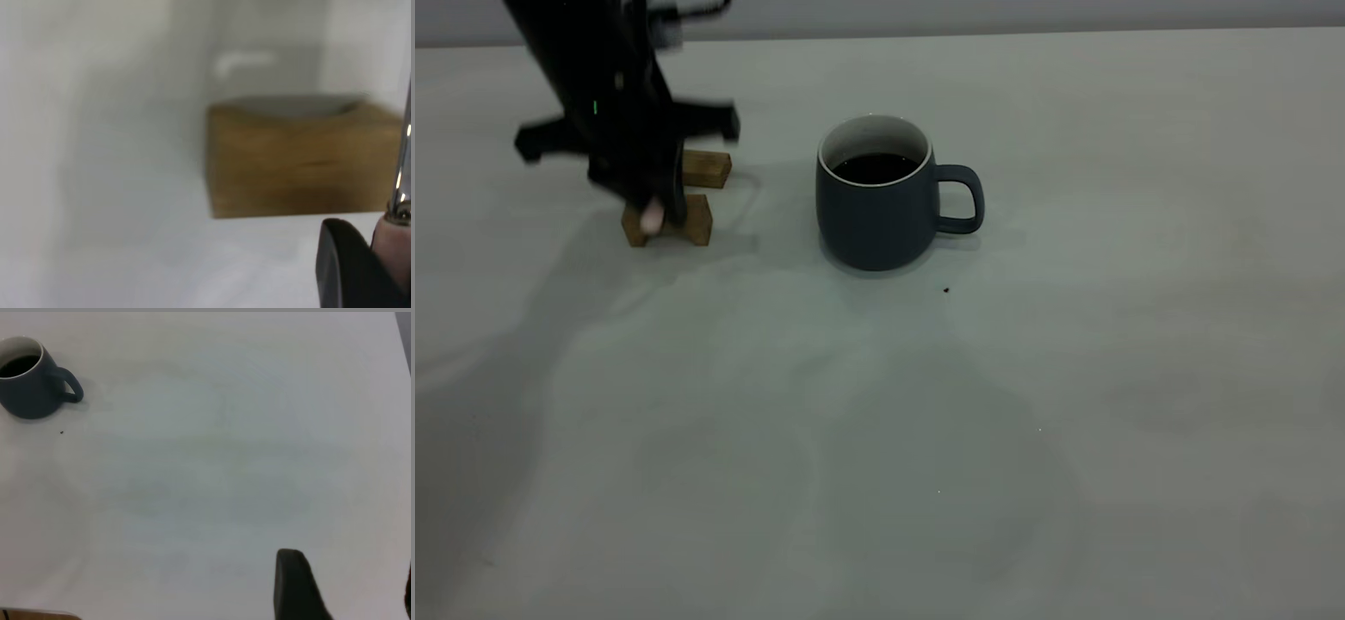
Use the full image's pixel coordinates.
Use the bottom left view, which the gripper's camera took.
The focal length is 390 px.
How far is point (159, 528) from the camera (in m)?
0.488
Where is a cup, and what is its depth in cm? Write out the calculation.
Location: (30, 389)
Opposite edges: (42, 344), (42, 417)
Apparent size = 417 - 344 = 73 px
Physical size ≈ 10.2 cm
Distance from the camera = focal length × physical size / apparent size = 390 × 10.2 / 73 = 54.5 cm
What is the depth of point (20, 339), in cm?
53.4
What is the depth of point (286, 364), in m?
0.625
